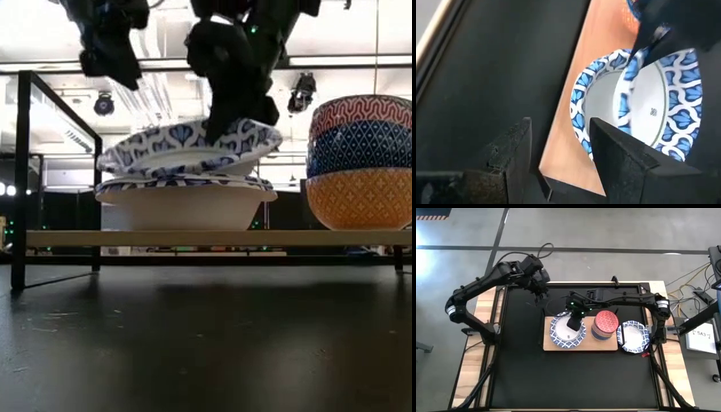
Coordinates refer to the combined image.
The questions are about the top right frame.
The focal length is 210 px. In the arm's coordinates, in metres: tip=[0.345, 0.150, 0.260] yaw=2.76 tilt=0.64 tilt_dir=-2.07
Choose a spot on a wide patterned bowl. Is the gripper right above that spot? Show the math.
Wide patterned bowl: pixel (663, 100)
Spot straight below the gripper: (536, 143)
Offset right in the picture ≈ 0.190 m
Offset up in the picture ≈ 0.060 m
Picture right, in the arm's axes = (cos(yaw), sin(yaw)) = (cos(2.76), sin(2.76)) = (-0.928, 0.372)
Picture up, in the arm's axes = (-sin(yaw), cos(yaw)) = (-0.372, -0.928)
Move = offset right * picture right + offset up * picture up = 0.190 * (-0.928, 0.372) + 0.060 * (-0.372, -0.928) = (-0.199, 0.015) m
Target = tip + move = (0.345, 0.150) + (-0.199, 0.015) = (0.146, 0.165) m
Distance to move = sqrt((-0.199)^2 + 0.015^2) = 0.200 m
Lined up (within 0.02 m)? 0.200 >= 0.02, so no
